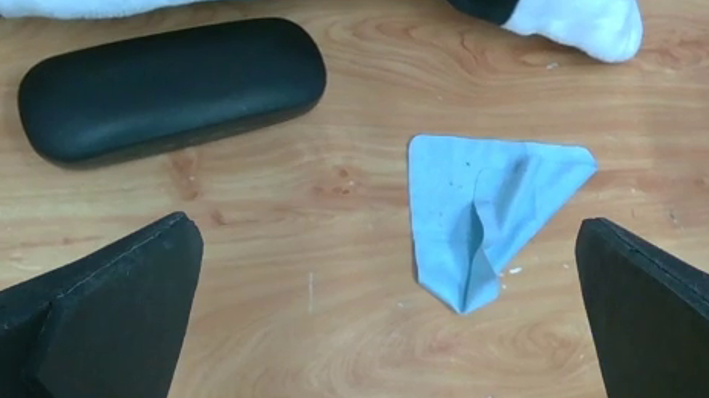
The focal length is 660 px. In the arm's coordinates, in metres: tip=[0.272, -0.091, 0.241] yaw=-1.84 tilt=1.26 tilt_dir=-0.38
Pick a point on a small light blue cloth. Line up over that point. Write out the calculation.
Small light blue cloth: pixel (492, 185)
Where the gripper would land: (247, 321)
Gap right in the picture ~ 0.149 m
Gap up in the picture ~ 0.093 m
Picture right, in the arm's axes = (cos(yaw), sin(yaw)) = (cos(-1.84), sin(-1.84)) = (-0.266, -0.964)
Picture up, in the arm's axes = (-sin(yaw), cos(yaw)) = (0.964, -0.266)
Move = gap right * picture right + gap up * picture up = 0.149 * (-0.266, -0.964) + 0.093 * (0.964, -0.266) = (0.050, -0.168) m
Target = tip + move = (0.272, -0.091) + (0.050, -0.168) = (0.322, -0.259) m
Distance to move = sqrt(0.050**2 + (-0.168)**2) = 0.175 m
Lined up before the move (within 0.02 m)? 0.175 >= 0.02, so no
